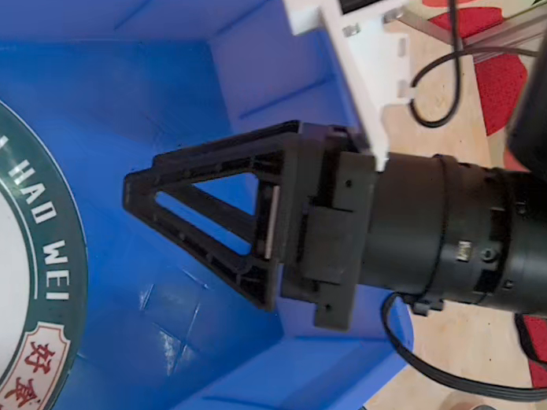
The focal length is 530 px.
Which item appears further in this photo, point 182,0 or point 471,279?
point 182,0

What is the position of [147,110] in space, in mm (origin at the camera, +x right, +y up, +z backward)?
(-84, 58, -332)

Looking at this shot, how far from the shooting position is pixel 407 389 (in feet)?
1.689

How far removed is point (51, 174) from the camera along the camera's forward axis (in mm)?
258

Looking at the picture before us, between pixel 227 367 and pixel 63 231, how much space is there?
14.7 cm

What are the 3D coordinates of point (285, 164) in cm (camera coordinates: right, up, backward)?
(0.3, 1.5, -20.1)

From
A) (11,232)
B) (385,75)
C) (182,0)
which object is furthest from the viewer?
(182,0)

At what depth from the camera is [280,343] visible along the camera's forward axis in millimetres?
382

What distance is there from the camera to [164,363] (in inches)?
12.32

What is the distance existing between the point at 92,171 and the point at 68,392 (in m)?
0.113

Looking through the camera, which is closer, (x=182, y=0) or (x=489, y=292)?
(x=489, y=292)

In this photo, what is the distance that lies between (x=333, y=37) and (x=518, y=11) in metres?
0.671

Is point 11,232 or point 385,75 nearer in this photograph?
point 385,75

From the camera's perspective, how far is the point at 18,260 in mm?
247

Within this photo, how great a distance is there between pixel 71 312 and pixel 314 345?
0.572 feet

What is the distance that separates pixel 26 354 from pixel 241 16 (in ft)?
0.795

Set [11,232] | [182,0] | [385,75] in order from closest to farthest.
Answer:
1. [385,75]
2. [11,232]
3. [182,0]

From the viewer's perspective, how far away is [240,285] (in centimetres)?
21.7

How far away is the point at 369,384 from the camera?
30.5 cm

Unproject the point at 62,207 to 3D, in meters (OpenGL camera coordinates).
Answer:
(-0.110, -0.001, -0.260)

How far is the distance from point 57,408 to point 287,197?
0.163m

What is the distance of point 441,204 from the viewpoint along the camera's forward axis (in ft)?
0.718

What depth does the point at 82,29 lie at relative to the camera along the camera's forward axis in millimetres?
289
